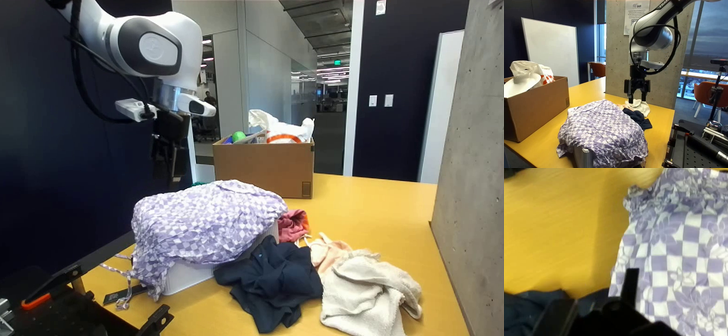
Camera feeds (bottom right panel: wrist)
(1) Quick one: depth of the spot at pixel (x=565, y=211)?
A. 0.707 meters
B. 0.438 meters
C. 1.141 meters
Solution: B
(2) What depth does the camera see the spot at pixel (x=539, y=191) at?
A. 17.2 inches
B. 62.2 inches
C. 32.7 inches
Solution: A
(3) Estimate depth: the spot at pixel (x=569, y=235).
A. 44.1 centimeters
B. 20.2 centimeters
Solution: A
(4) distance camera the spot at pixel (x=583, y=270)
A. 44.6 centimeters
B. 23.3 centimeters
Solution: A
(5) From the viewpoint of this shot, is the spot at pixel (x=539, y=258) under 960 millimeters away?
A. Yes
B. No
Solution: A
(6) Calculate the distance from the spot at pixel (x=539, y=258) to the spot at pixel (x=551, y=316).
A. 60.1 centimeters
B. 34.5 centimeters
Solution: B
